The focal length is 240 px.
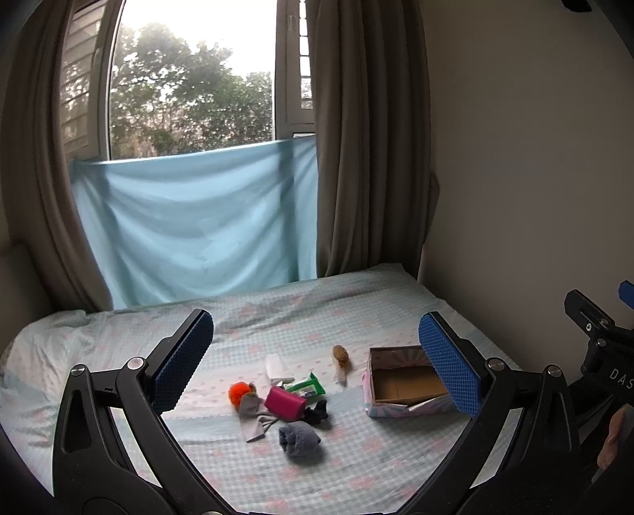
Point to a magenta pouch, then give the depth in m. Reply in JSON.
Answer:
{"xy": [284, 403], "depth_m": 0.524}

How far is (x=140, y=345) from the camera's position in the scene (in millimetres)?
685

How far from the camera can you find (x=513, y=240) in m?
0.676

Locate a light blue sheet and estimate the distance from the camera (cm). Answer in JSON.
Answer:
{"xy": [194, 226], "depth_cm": 105.5}

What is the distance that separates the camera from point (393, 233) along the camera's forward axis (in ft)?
4.009

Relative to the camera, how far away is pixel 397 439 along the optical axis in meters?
0.441

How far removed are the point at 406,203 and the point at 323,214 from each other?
438 mm

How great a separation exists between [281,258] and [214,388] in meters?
0.773

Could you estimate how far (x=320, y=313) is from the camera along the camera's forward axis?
0.903m

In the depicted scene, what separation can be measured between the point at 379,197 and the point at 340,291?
18.35 inches

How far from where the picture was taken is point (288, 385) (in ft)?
1.957

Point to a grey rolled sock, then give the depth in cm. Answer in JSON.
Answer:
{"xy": [298, 440], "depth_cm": 41.6}

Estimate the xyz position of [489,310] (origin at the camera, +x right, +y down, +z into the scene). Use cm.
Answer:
(72.5, 28.2, 80.5)

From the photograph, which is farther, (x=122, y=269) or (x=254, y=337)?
(x=122, y=269)

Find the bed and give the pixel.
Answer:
[356, 468]

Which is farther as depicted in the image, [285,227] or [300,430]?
[285,227]

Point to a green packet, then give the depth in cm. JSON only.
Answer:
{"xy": [307, 386], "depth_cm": 58.8}

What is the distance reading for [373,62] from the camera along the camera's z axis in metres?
0.828

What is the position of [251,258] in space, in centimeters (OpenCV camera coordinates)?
(-32.8, 8.0, 121.4)

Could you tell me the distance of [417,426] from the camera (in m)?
0.465

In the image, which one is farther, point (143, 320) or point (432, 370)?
point (143, 320)

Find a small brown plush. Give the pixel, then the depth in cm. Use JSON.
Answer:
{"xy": [340, 353], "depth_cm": 68.2}

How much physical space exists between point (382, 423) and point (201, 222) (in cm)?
107.7
